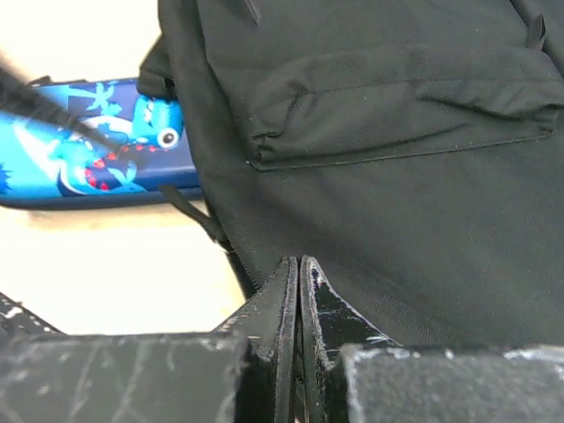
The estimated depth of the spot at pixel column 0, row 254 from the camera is 0.322m.
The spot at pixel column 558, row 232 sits 0.264m from the camera.
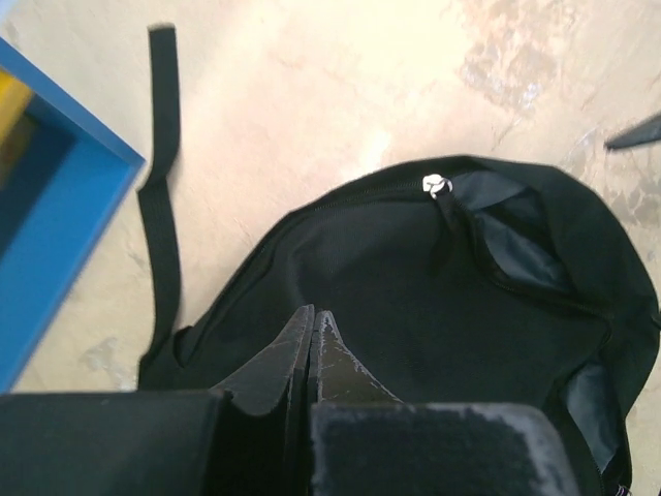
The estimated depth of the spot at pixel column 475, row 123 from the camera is 0.367m.
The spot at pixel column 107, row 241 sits 0.344m from the camera.
